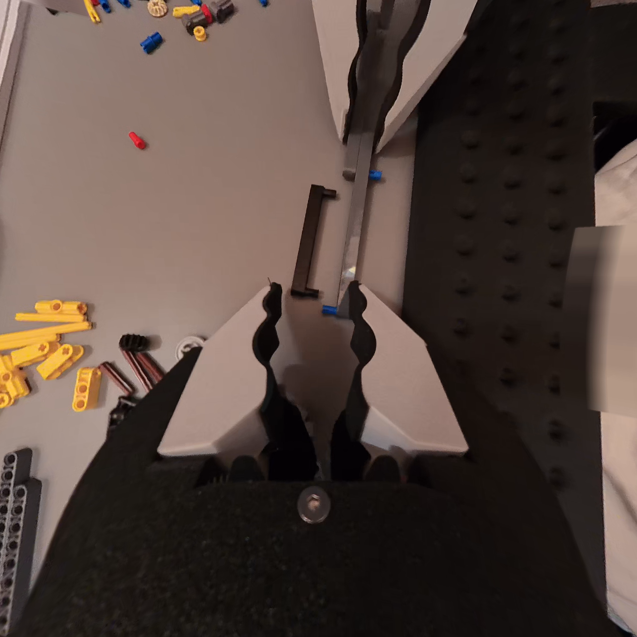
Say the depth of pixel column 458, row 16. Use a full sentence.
The range from the camera to pixel column 458, row 16 is 4.4 in.

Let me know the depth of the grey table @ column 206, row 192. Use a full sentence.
The camera is separated from the grey table @ column 206, row 192 by 6.8 in.

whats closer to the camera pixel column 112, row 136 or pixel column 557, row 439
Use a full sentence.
Between pixel column 112, row 136 and pixel column 557, row 439, the one more in the foreground is pixel column 557, row 439.

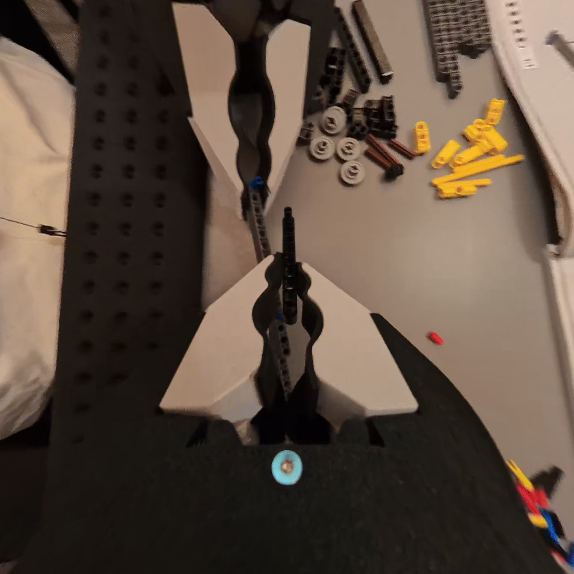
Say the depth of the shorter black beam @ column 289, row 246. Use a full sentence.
The range from the camera to the shorter black beam @ column 289, row 246 is 5.8 in.

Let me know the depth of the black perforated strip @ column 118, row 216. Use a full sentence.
The camera is separated from the black perforated strip @ column 118, row 216 by 7.5 in.

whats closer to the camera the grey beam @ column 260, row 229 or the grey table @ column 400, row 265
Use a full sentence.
Between the grey beam @ column 260, row 229 and the grey table @ column 400, row 265, the one more in the foreground is the grey beam.

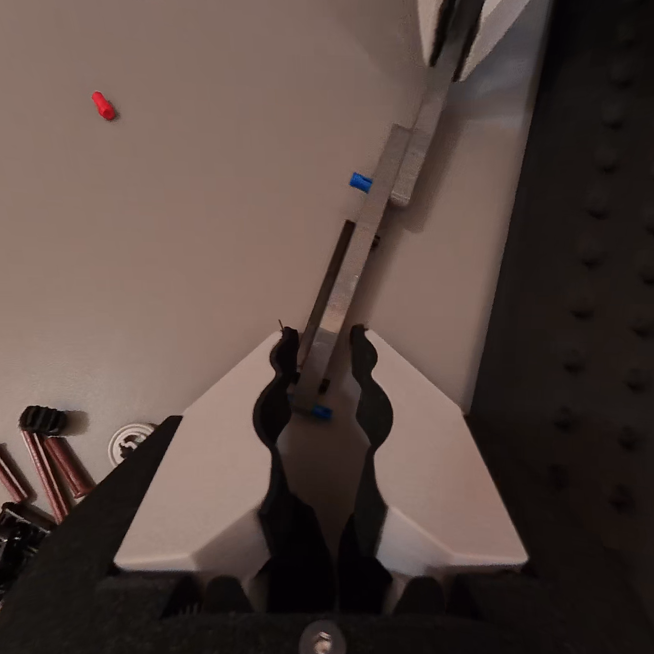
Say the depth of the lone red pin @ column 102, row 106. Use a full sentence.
The range from the camera to the lone red pin @ column 102, row 106 is 6.9 in.

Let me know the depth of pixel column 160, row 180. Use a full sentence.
The camera is separated from pixel column 160, row 180 by 6.8 in.

